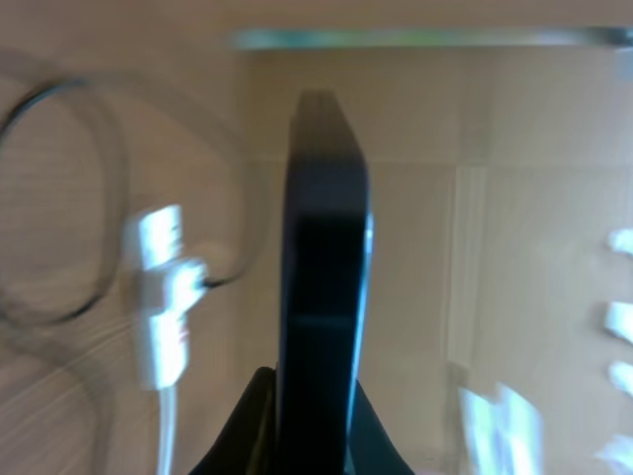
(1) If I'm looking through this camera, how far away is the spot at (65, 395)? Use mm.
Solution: Approx. 335 mm
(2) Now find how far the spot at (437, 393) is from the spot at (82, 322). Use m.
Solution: Approx. 0.694 m
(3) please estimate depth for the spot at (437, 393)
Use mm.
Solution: Approx. 845 mm
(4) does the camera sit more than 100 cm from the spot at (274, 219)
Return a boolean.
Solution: False
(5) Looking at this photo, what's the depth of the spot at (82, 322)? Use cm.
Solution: Approx. 35.4 cm
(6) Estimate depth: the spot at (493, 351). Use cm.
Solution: Approx. 83.1 cm
